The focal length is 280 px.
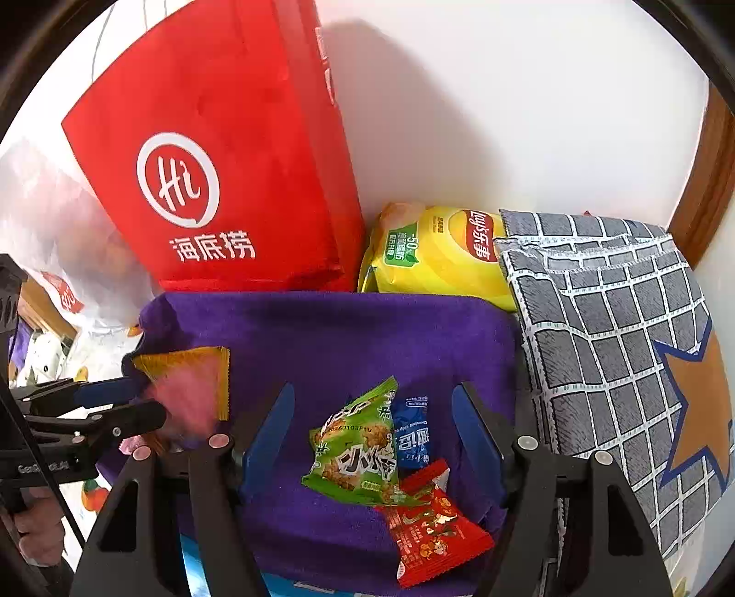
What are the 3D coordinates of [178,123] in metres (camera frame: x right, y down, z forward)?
(-0.118, -0.114, 0.112)

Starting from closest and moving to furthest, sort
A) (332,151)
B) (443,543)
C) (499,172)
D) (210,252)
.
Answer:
1. (443,543)
2. (332,151)
3. (210,252)
4. (499,172)

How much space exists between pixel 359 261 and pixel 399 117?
14.0 cm

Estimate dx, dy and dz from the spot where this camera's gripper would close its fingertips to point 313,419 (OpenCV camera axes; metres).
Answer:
(-0.044, 0.042, 0.064)

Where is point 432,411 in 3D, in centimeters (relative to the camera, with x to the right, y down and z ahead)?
(4.0, 6.8, 18.4)

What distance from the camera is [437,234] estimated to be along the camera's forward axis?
0.777ft

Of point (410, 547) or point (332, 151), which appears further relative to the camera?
point (332, 151)

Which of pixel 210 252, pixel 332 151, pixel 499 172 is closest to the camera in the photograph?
pixel 332 151

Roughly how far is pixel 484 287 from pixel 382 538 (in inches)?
7.89

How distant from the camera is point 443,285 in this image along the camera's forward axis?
0.221 metres

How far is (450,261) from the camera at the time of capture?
0.226 meters

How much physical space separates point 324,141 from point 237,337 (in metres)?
0.187

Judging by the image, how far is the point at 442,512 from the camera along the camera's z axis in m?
0.123

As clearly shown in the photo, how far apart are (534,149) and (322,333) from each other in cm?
27.0

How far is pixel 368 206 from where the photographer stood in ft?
0.941

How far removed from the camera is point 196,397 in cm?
18.4

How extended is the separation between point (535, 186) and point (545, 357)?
201 mm

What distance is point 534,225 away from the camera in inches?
8.57

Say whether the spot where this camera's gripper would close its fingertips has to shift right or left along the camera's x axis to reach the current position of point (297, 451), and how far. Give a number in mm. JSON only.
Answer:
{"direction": "left", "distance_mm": 55}

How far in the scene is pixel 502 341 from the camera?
7.33 inches

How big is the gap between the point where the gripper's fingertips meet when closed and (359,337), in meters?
0.100

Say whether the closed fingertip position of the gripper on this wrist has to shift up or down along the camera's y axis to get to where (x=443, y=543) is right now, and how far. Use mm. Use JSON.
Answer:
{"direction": "down", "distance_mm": 85}

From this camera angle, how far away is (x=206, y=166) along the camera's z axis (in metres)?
0.141

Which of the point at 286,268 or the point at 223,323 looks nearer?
the point at 286,268

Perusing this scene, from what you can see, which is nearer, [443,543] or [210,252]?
[443,543]

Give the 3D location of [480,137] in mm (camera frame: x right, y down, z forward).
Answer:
(100, -164, 214)

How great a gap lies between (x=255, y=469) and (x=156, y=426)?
0.368ft
